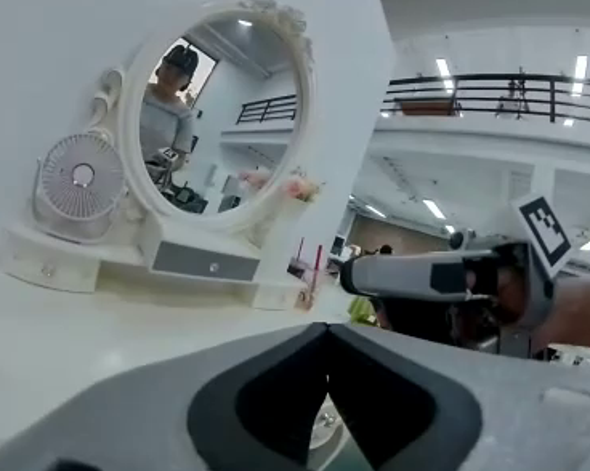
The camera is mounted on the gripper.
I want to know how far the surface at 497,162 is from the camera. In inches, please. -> 85.9 in
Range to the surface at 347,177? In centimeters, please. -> 101.4 cm
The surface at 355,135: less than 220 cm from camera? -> yes
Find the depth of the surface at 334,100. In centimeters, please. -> 80.4 cm
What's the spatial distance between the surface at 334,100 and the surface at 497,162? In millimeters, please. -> 2650 mm
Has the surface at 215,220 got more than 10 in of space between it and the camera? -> yes
